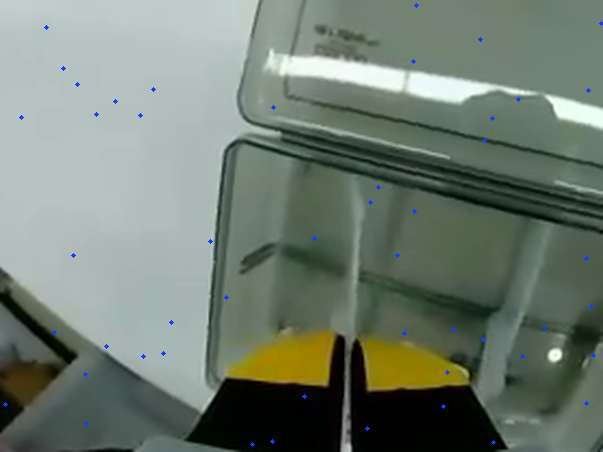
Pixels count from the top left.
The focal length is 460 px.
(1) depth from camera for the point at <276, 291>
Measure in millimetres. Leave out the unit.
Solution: 219
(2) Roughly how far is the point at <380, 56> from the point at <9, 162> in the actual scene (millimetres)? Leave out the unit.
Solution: 318
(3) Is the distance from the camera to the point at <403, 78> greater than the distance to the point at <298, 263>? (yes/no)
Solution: no
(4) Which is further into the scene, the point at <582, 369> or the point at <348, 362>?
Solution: point at <582, 369>
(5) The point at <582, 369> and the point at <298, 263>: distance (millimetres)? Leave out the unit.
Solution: 137
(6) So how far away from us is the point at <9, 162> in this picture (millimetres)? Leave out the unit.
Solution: 316
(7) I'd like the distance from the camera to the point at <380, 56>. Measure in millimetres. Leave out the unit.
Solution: 141
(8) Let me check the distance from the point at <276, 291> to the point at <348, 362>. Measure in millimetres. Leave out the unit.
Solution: 108
